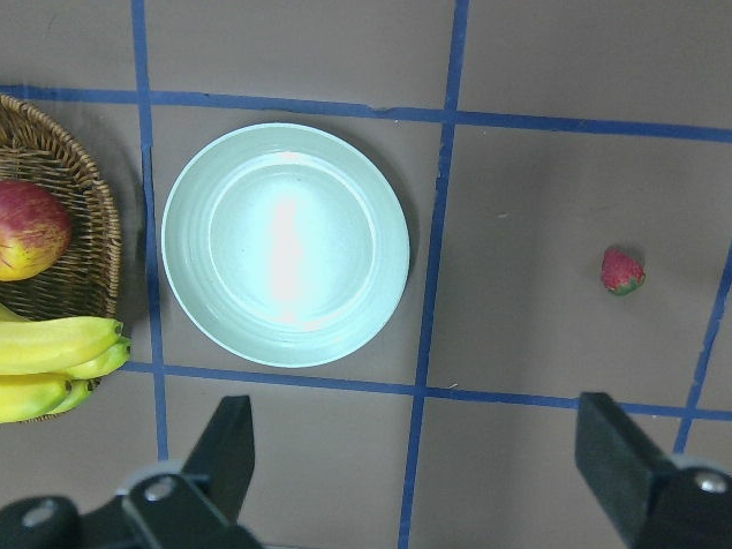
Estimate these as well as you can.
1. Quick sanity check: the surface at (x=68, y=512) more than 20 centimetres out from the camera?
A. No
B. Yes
A. No
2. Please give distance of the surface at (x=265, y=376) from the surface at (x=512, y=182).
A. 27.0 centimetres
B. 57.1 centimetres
A. 27.0 centimetres
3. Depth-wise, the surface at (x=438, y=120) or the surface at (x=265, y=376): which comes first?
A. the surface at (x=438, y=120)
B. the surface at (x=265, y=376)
A. the surface at (x=438, y=120)
